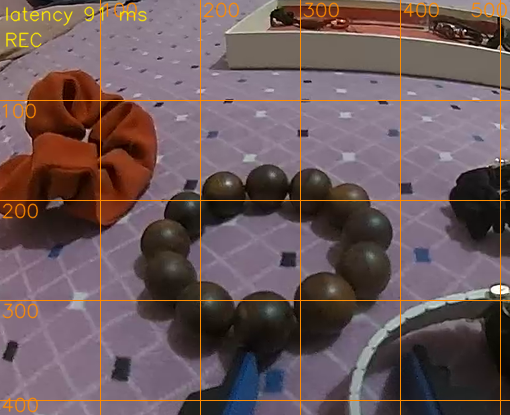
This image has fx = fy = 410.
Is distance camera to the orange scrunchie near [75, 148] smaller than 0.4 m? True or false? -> true
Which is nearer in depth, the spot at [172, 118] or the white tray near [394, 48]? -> the spot at [172, 118]
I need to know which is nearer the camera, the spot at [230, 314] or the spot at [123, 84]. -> the spot at [230, 314]
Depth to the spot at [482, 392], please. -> approximately 0.106 m
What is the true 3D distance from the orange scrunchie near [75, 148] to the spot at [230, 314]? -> approximately 0.101 m
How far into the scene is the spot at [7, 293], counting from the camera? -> approximately 0.156 m
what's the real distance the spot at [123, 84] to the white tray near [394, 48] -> approximately 0.245 m
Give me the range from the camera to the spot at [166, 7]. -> approximately 0.781 m
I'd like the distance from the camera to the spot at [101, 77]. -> approximately 0.398 m
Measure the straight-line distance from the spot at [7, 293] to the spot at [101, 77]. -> approximately 0.302 m
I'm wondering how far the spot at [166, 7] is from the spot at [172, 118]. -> approximately 0.640 m
